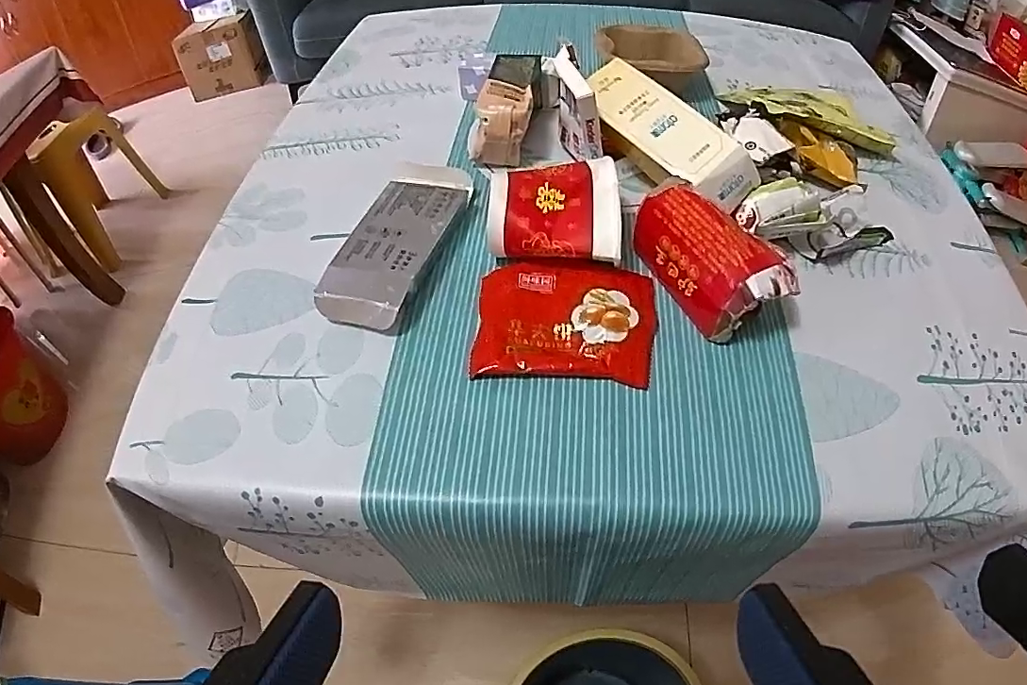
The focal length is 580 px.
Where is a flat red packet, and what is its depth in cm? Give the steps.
Pixel: (563, 324)
Opposite edges: (478, 317), (656, 328)
Span in pixels = √((656 - 478)² + (328 - 317)²) = 178 px
Actual span ≈ 10.1 cm
Depth = focal length × actual span / span in pixels = 580 × 10.1 / 178 = 32.9 cm
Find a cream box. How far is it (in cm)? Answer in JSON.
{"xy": [669, 131], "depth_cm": 34.8}
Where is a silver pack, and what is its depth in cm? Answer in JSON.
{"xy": [392, 250], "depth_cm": 33.5}
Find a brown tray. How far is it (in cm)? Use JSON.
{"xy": [651, 48], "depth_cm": 47.8}
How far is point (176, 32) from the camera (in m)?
1.686
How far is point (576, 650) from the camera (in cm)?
67.5
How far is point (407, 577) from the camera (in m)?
0.379
